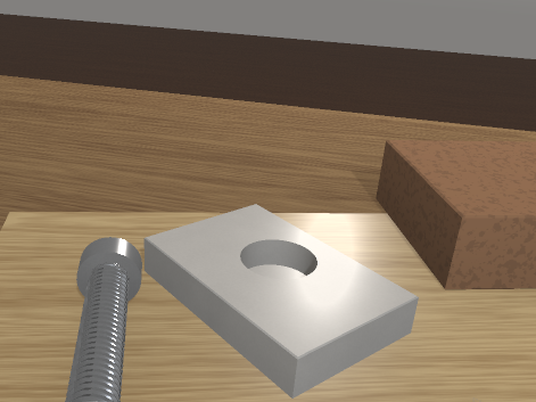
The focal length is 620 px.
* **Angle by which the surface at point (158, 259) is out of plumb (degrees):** 1
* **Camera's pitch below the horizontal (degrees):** 25
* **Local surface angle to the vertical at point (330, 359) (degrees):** 0
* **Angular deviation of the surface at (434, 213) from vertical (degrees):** 0
